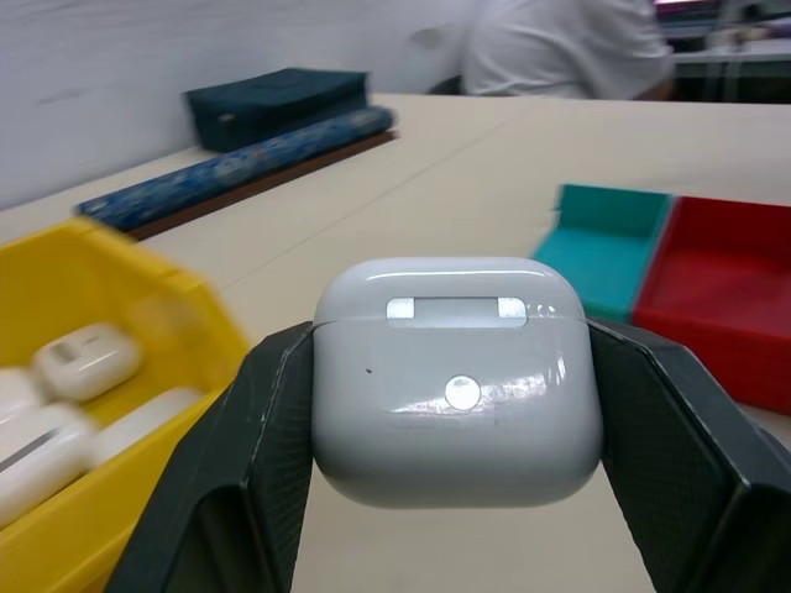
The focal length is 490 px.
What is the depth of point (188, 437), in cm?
6.5
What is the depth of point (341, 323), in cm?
9.1
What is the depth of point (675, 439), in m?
0.06
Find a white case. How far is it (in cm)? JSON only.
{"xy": [457, 400], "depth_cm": 8.0}
